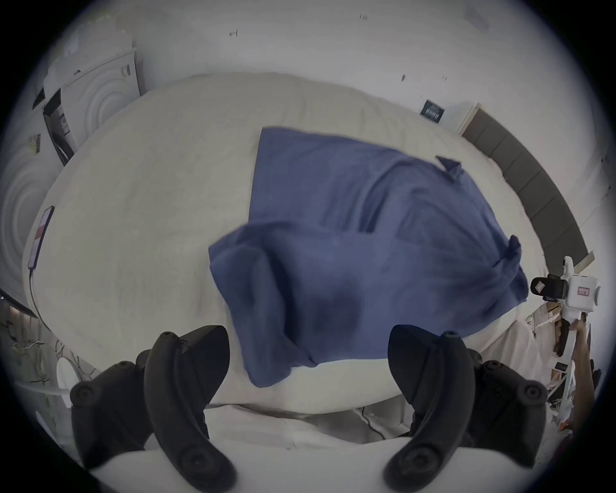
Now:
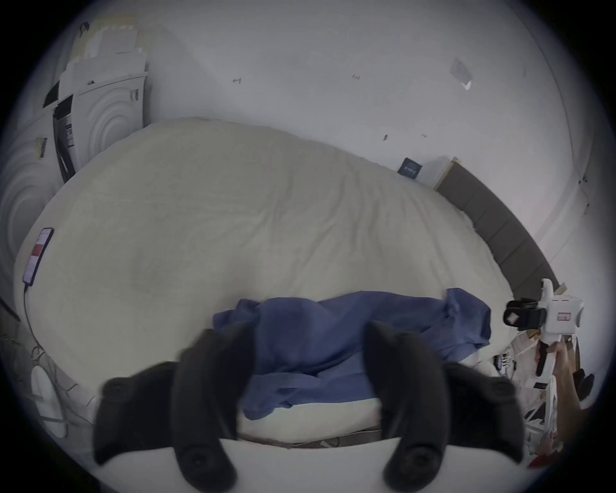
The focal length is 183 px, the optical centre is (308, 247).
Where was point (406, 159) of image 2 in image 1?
[428, 101]
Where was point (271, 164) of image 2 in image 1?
[280, 96]
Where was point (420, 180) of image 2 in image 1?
[443, 124]
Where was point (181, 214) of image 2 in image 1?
[180, 147]
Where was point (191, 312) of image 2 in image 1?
[184, 241]
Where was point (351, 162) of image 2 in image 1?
[369, 98]
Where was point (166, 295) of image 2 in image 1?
[157, 227]
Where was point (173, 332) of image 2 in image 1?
[161, 269]
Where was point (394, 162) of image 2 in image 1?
[415, 104]
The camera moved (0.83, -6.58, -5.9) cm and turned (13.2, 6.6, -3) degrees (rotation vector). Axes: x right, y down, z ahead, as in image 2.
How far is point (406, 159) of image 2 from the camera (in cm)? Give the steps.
In image 1: (428, 101)
Lens distortion: too large to triangulate
Estimated depth ≈ 110.9 cm
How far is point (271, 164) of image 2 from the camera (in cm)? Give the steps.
In image 1: (280, 96)
Lens distortion: too large to triangulate
Estimated depth ≈ 53.4 cm
